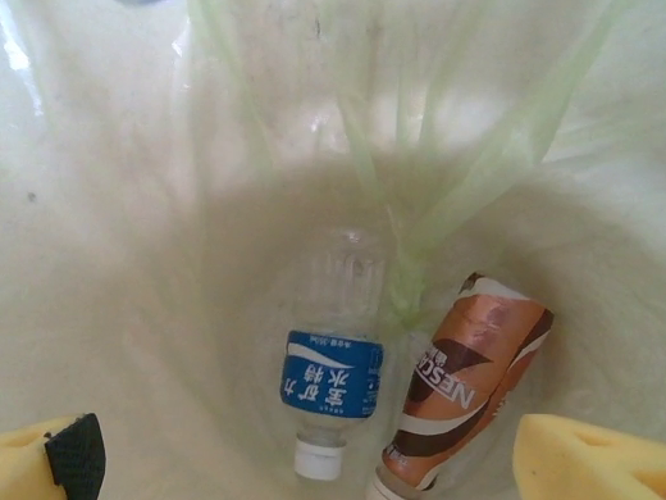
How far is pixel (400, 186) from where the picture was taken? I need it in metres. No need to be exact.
About 0.30 metres from the camera.
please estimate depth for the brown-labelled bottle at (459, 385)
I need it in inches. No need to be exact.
Maybe 12 inches.
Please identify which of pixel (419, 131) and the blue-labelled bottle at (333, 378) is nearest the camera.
Pixel (419, 131), it seems.
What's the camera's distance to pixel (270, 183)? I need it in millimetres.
Its depth is about 276 millimetres.
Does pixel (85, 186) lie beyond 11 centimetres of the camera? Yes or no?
yes
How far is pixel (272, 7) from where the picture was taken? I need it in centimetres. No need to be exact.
Estimated at 19 centimetres.
